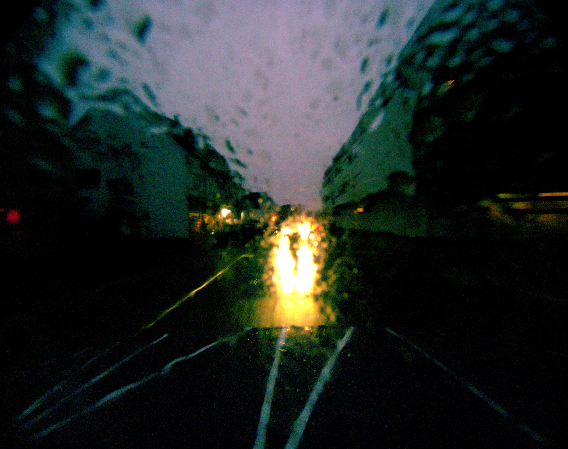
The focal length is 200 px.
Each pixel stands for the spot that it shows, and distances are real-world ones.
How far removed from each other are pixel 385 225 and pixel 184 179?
16100mm

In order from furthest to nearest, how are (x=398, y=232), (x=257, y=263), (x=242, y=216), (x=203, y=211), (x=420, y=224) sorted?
(x=242, y=216)
(x=203, y=211)
(x=398, y=232)
(x=420, y=224)
(x=257, y=263)

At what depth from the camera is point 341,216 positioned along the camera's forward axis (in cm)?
3005

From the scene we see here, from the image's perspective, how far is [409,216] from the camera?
41.4ft

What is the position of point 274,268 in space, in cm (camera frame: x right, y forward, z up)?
(-41, 756, -157)

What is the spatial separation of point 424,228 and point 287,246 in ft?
29.8

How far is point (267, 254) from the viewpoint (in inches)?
437

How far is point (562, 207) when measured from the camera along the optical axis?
10.0 m

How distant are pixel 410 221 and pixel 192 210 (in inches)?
628

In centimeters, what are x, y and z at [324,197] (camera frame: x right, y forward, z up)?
(911, 4599, 669)

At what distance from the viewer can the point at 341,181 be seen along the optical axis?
88.5 feet

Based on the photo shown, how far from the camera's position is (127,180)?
1535cm

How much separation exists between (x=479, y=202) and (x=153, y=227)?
2121 centimetres

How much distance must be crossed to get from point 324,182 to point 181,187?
35915mm

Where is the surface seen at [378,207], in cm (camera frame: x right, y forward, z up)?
(806, 1727, 165)

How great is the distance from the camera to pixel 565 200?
9904 mm

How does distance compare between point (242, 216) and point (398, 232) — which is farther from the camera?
point (242, 216)

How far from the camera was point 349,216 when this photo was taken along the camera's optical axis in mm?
25700

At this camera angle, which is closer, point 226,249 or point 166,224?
point 226,249

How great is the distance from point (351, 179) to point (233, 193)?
1600 centimetres

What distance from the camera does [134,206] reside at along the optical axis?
1536 centimetres

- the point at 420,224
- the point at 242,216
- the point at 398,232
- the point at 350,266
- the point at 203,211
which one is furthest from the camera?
the point at 242,216

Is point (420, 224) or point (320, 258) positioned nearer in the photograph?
point (320, 258)
